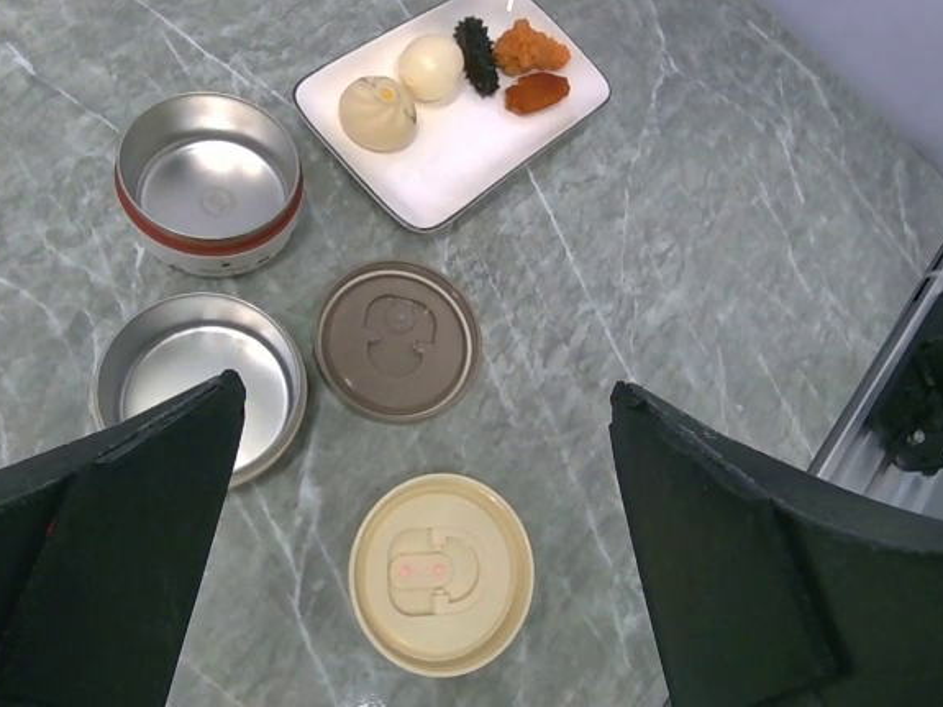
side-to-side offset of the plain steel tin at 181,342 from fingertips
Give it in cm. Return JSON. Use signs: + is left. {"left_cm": 16.6}
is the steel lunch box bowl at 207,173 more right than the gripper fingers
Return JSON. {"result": false}
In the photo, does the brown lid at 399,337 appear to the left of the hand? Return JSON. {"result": true}
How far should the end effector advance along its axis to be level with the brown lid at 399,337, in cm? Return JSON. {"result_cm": 19.6}
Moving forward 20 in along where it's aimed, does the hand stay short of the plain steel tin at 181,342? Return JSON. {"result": false}
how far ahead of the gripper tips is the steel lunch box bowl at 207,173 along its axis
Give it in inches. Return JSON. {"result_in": 11.1}
